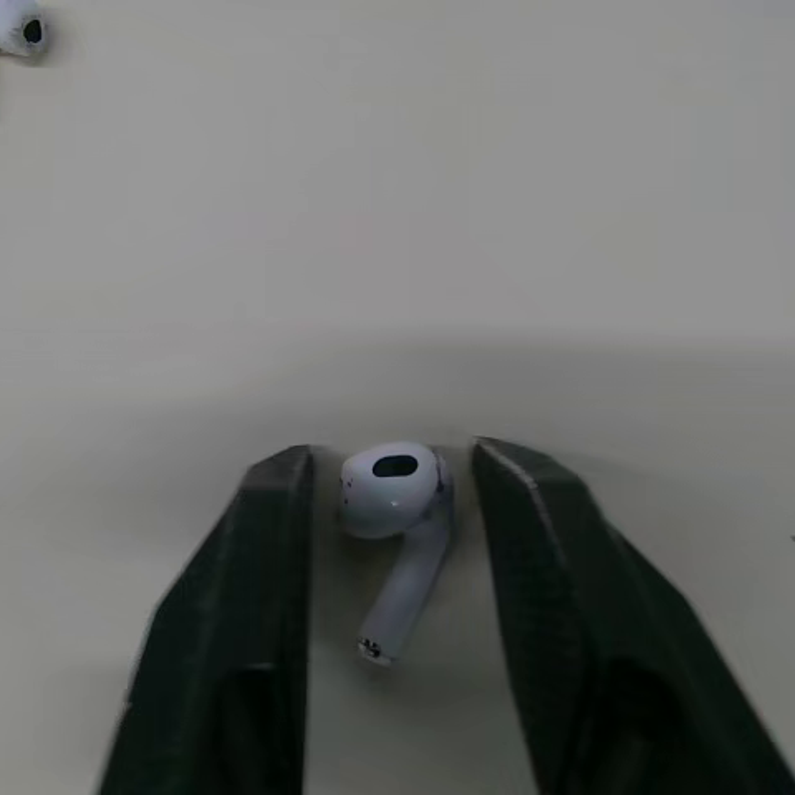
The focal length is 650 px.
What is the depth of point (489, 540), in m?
0.09
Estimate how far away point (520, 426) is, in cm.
10.3
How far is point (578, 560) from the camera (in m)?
0.07
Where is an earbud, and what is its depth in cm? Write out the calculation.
Pixel: (396, 484)
Edges: (397, 443), (397, 660)
Apparent span = 660 − 443 = 217 px
Actual span ≈ 3.2 cm
Distance from the camera = focal length × actual span ÷ apparent span = 650 × 3.2 ÷ 217 = 9.6 cm
